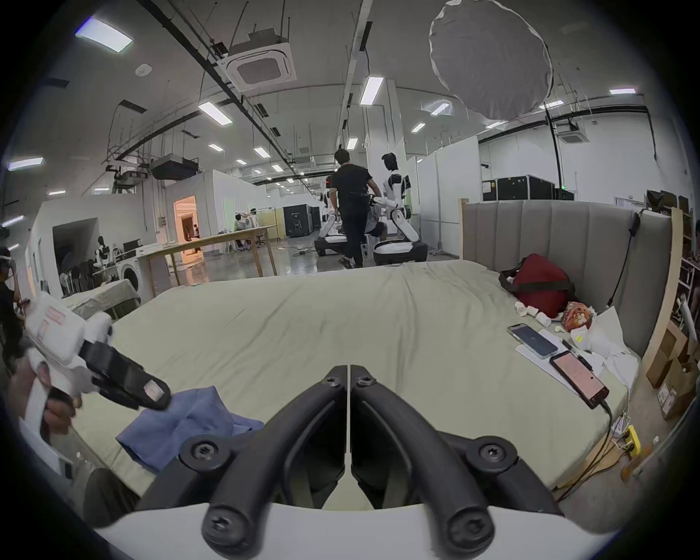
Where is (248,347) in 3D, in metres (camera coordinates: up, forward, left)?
(-0.171, 0.470, 0.259)

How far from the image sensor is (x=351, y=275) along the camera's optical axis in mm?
1022

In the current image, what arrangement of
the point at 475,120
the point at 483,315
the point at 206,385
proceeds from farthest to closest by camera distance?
the point at 475,120 → the point at 483,315 → the point at 206,385

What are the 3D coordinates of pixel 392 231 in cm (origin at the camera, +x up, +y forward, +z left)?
(89.3, 369.1, -78.5)

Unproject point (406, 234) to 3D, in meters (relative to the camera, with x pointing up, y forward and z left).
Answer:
(0.593, 2.589, -0.730)

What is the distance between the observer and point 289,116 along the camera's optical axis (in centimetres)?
564.9

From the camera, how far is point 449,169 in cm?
260.2

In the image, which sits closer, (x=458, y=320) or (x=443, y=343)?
(x=443, y=343)

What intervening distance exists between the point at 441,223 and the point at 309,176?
5.831m

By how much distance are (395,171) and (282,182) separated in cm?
617.1

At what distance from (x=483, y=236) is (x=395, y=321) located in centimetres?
74.3

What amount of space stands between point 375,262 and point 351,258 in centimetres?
36.1

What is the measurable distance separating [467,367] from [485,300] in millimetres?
348

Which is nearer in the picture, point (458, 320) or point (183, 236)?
point (458, 320)

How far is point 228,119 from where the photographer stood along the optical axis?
3127 millimetres

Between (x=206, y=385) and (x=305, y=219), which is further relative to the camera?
(x=305, y=219)

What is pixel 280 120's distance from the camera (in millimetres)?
5802

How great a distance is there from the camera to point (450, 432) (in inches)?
8.76

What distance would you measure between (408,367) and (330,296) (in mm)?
442

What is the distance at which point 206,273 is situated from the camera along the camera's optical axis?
3.911m

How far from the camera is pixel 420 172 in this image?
3.468 m

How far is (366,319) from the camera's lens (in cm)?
57.3

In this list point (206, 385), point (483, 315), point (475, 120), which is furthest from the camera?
point (475, 120)
